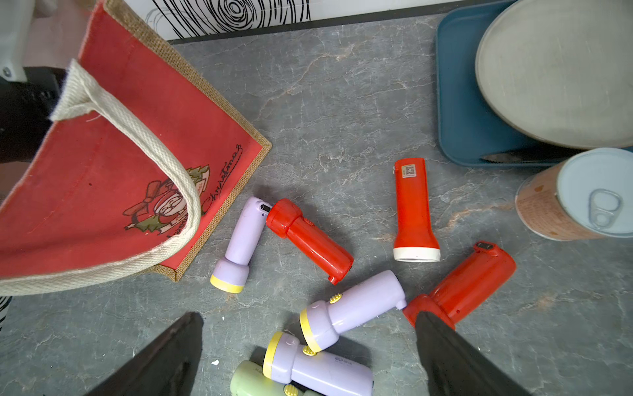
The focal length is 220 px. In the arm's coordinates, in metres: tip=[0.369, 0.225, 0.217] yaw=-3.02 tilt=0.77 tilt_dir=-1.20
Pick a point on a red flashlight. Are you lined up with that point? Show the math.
Red flashlight: at (286, 221)
Where the gripper would land, going straight down: (347, 284)
Error right in the picture ≈ -0.072 m
Error up in the picture ≈ 0.072 m
Picture right, in the arm's axes = (cos(yaw), sin(yaw)) = (cos(-3.02), sin(-3.02)) = (-0.993, -0.121)
Picture up, in the arm's axes = (-sin(yaw), cos(yaw)) = (0.121, -0.993)
Move = error right · picture right + error up · picture up = -0.072 · (-0.993, -0.121) + 0.072 · (0.121, -0.993) = (0.080, -0.063) m
Goal = tip + move = (0.369, 0.225) + (0.080, -0.063) = (0.449, 0.162) m
Length of the move = √(0.080² + (-0.063)²) = 0.102 m
Lined up (within 0.02 m)? 0.102 ≥ 0.02, so no
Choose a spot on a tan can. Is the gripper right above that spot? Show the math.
Tan can: at (572, 201)
Where the gripper would land, going straight down: (347, 284)
Error right in the picture ≈ 0.209 m
Error up in the picture ≈ 0.076 m
Picture right, in the arm's axes = (cos(yaw), sin(yaw)) = (cos(-3.02), sin(-3.02)) = (-0.993, -0.121)
Picture up, in the arm's axes = (-sin(yaw), cos(yaw)) = (0.121, -0.993)
Move = error right · picture right + error up · picture up = 0.209 · (-0.993, -0.121) + 0.076 · (0.121, -0.993) = (-0.198, -0.101) m
Goal = tip + move = (0.369, 0.225) + (-0.198, -0.101) = (0.171, 0.124) m
Length of the move = √((-0.198)² + (-0.101)²) = 0.222 m
Lined up (within 0.02 m)? 0.222 ≥ 0.02, so no
